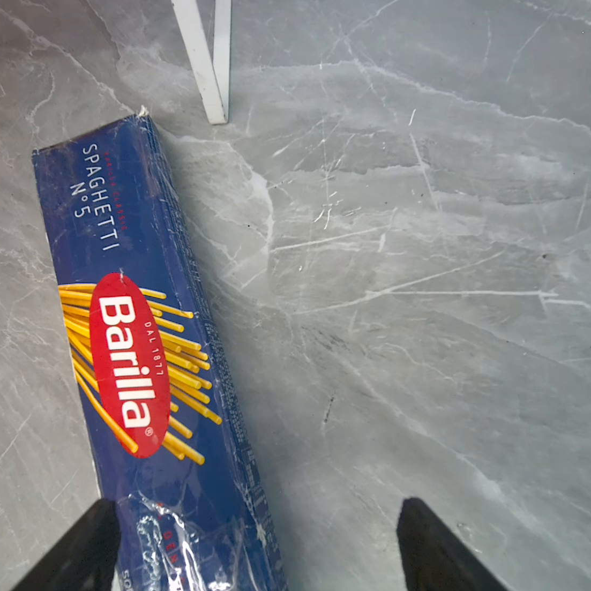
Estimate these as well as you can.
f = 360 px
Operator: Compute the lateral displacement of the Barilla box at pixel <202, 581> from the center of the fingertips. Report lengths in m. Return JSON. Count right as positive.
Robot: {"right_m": -0.022}
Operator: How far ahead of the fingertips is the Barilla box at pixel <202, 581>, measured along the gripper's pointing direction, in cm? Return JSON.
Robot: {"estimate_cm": 1.9}
